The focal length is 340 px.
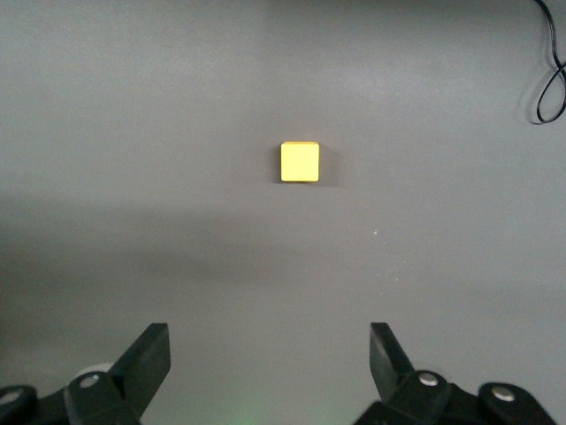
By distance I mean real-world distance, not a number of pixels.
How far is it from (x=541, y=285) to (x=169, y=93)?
0.651 meters

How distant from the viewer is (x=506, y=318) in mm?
561

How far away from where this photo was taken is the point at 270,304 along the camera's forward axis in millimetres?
575

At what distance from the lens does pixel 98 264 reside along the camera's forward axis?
22.54 inches

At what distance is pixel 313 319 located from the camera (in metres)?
0.578

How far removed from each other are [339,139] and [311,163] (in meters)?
0.074

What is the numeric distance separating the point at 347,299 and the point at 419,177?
22.7 centimetres

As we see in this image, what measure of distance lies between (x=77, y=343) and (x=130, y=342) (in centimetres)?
10.0

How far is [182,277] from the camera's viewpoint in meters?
0.571

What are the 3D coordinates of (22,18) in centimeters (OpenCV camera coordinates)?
(-37.2, -27.7, 48.2)

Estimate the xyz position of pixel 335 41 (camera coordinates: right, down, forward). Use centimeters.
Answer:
(6.9, -23.8, 47.0)

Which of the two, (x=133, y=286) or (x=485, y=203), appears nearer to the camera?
(x=485, y=203)

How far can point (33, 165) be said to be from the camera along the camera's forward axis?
535 millimetres

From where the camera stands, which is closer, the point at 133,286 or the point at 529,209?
the point at 529,209

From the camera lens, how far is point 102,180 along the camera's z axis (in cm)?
53.6

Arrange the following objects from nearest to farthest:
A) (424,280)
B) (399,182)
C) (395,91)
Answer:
(395,91) → (399,182) → (424,280)

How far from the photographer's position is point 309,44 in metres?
0.472

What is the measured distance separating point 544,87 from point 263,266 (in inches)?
18.99

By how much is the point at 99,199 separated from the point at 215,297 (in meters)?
0.244

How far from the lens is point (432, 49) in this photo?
1.530 feet

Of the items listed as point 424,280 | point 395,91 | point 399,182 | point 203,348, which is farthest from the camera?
point 203,348

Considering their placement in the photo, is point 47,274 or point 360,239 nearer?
point 360,239

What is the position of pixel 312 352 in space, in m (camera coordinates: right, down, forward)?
(0.047, 0.242, 0.595)
